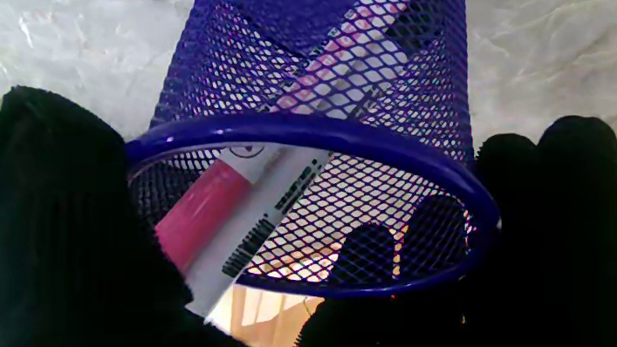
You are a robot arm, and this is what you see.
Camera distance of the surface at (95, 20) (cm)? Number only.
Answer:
20.6
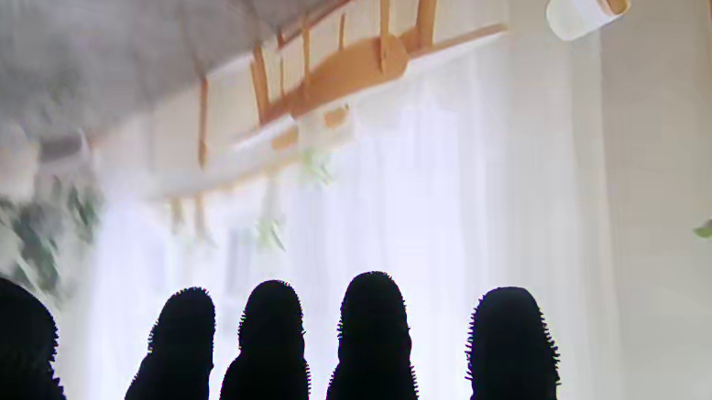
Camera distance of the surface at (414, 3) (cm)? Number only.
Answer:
51.7
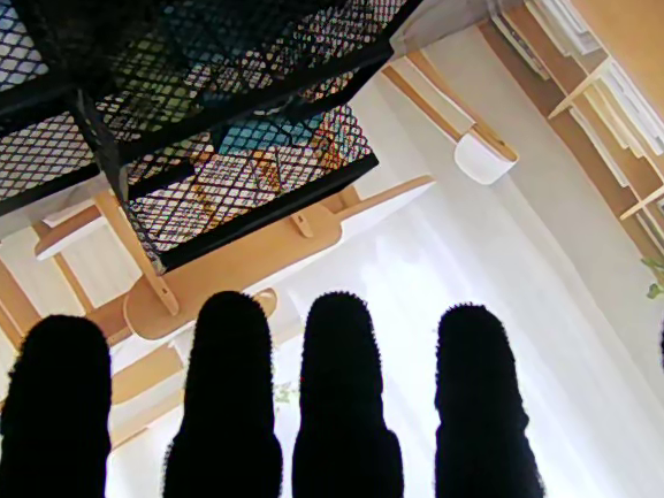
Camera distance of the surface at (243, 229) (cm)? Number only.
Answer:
25.5
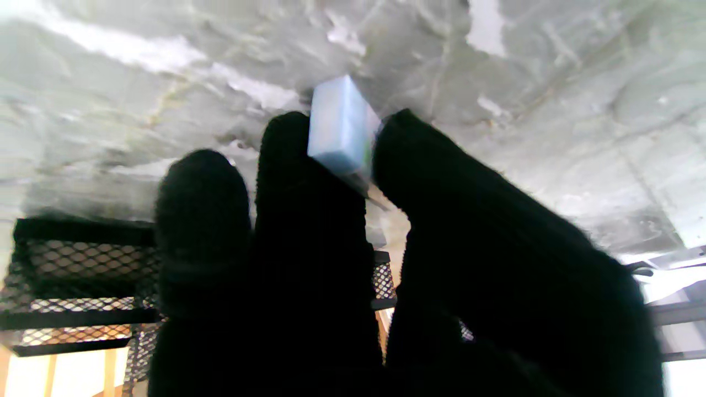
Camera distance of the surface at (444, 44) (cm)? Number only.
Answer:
7.1
